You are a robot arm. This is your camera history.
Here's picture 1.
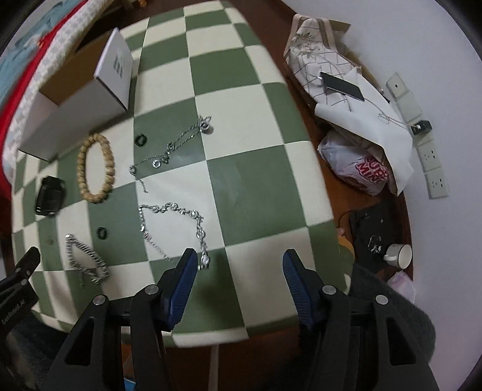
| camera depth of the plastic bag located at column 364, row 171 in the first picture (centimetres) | 46.6 |
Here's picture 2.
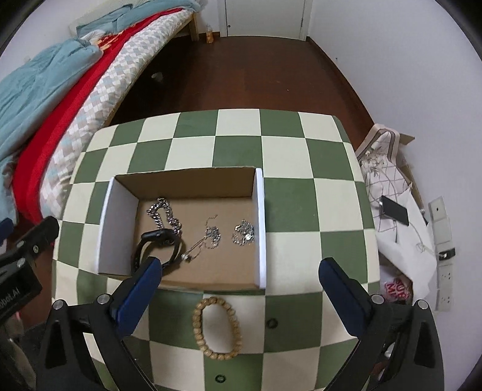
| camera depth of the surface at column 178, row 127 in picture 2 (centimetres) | 31.2 |
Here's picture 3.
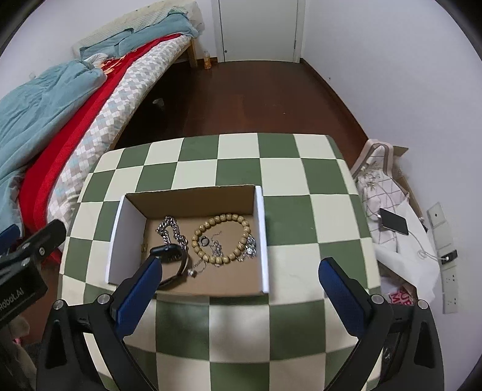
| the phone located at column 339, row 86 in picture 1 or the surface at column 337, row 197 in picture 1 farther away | surface at column 337, row 197 in picture 1 |
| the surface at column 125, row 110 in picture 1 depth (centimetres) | 17.9 |
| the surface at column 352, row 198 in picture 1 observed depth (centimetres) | 58.5 |
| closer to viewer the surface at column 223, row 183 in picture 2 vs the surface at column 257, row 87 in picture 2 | surface at column 223, row 183 in picture 2 |
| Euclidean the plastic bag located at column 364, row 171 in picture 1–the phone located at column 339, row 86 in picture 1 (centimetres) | 27.4 |
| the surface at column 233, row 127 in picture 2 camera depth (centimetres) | 30.8 |
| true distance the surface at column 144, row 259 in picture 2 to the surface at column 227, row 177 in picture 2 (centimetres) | 15.5 |
